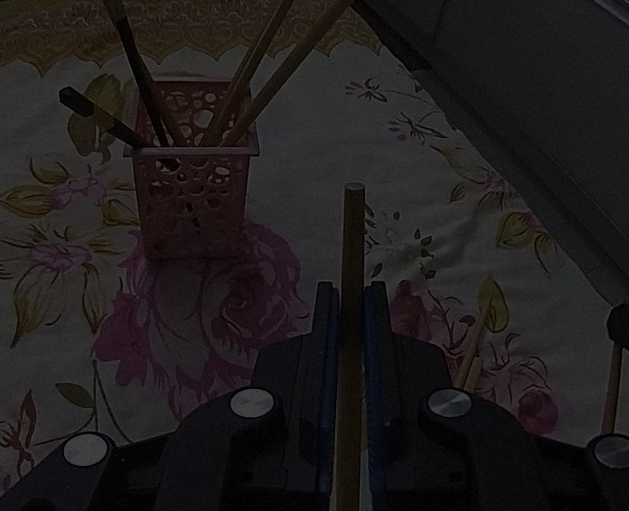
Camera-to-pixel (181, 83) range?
32.7 centimeters
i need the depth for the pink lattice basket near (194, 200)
32.1 centimeters
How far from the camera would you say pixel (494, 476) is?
6.7 centimeters
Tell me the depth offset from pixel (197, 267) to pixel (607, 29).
31.9 centimeters
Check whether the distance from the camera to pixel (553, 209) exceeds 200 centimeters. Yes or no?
No
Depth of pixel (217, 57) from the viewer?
51.7 centimeters
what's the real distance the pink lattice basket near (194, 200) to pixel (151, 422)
13.6 centimeters
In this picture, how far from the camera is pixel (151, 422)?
28.6 centimeters
